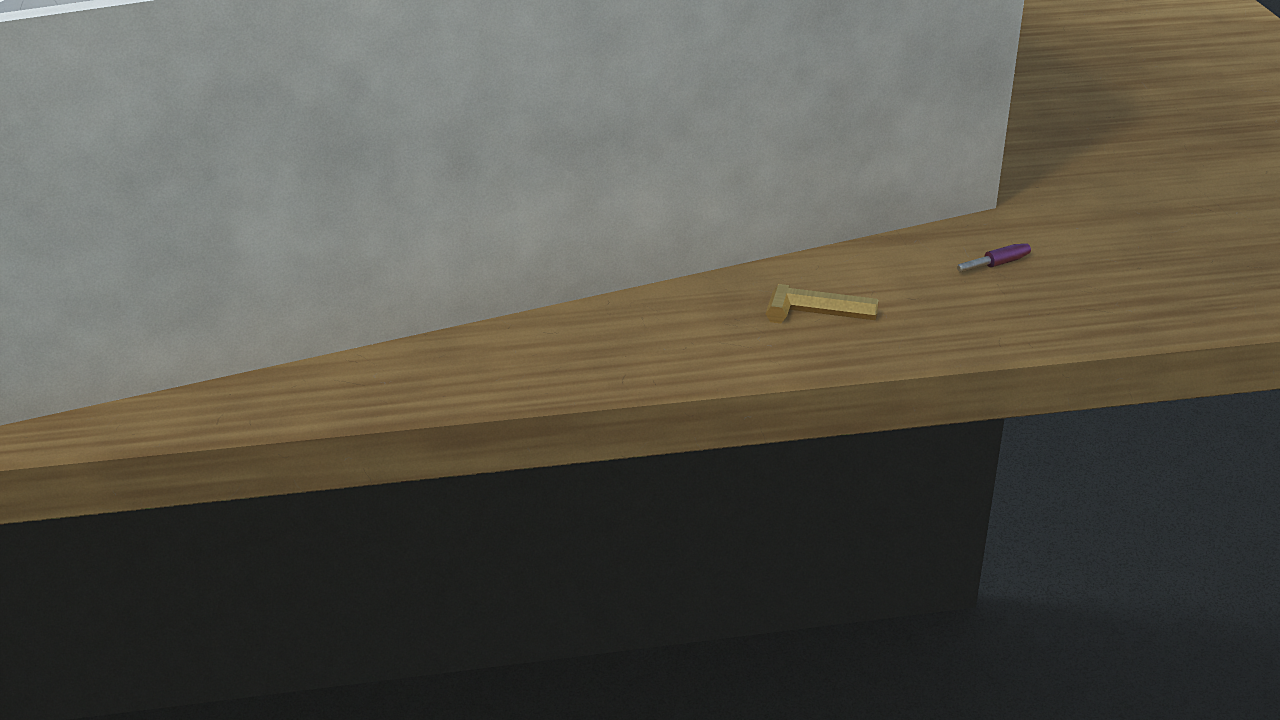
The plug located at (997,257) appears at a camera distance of 79.1cm.
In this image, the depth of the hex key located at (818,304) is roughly 75.6cm.
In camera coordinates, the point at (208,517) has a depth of 152.9cm.
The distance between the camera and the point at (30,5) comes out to 84.5cm.
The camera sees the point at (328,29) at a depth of 65.4cm.
